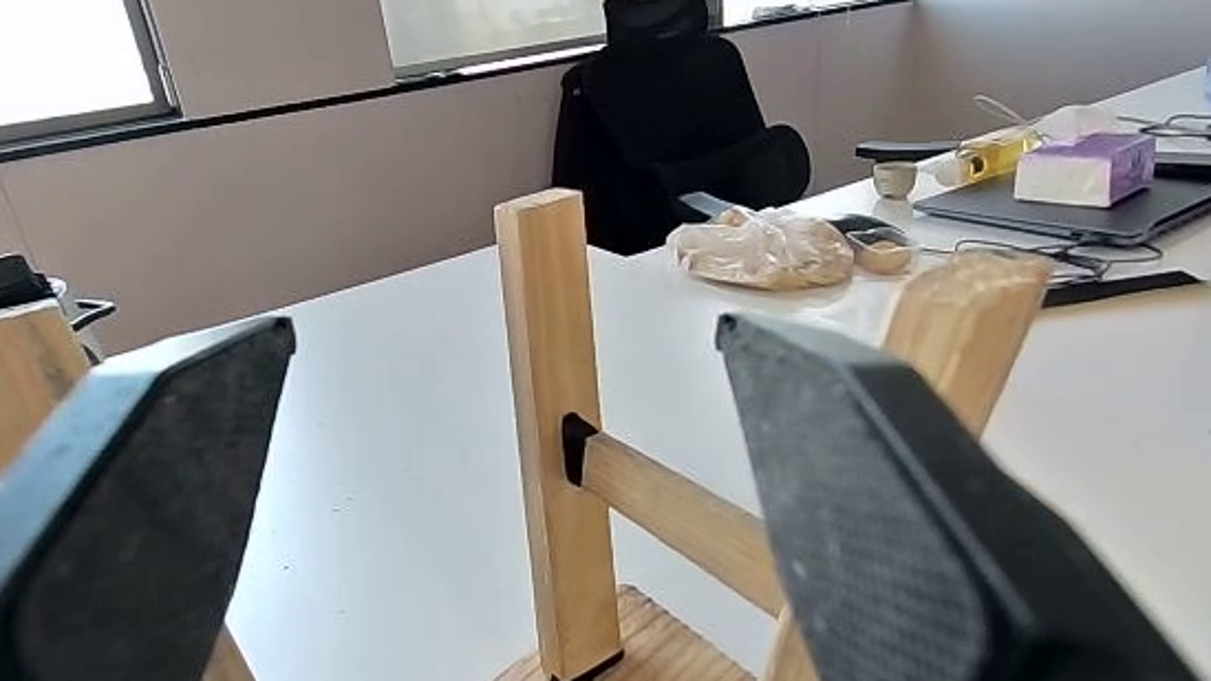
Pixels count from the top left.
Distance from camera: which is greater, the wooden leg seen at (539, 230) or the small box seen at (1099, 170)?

That would be the small box.

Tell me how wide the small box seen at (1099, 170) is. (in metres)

Maybe 0.077 metres.

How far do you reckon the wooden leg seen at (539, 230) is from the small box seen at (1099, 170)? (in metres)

It's about 0.797 metres.

